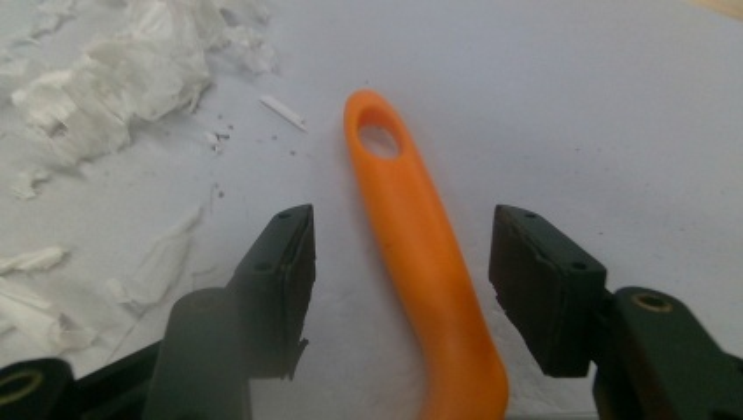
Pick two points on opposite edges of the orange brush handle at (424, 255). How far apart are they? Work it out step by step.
True size ≈ 1.9 cm
Edges: (387, 266), (458, 246)
Size in pixels = √((458 − 387)² + (266 − 246)²) = 74 px
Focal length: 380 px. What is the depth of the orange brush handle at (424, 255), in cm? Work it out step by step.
Distance from the camera = focal length × true size ÷ size in pixels = 380 × 1.9 ÷ 74 = 9.8 cm
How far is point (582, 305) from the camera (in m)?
0.067
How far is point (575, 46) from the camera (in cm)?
18.9
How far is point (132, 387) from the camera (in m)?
0.061
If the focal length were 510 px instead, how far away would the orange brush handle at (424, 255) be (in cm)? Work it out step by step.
Distance from the camera = focal length × true size ÷ size in pixels = 510 × 1.9 ÷ 74 = 13.1 cm
